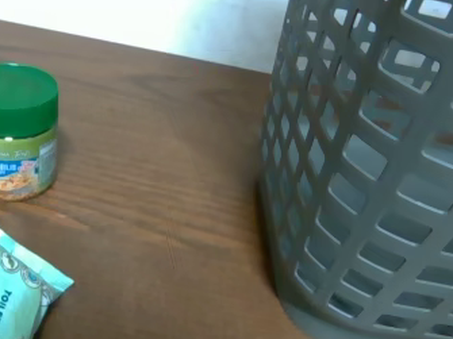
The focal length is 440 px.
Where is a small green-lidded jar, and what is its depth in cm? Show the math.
Pixel: (8, 91)
Opposite edges: (8, 64), (8, 199)
Apparent size = 199 − 64 = 135 px
Real size ≈ 9.9 cm
Distance from the camera = focal length × real size ÷ apparent size = 440 × 9.9 ÷ 135 = 32.3 cm
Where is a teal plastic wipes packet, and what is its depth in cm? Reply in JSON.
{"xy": [2, 285], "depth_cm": 22.4}
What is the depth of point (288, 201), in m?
0.28
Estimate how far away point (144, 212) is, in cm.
35.2
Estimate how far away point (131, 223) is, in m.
0.34
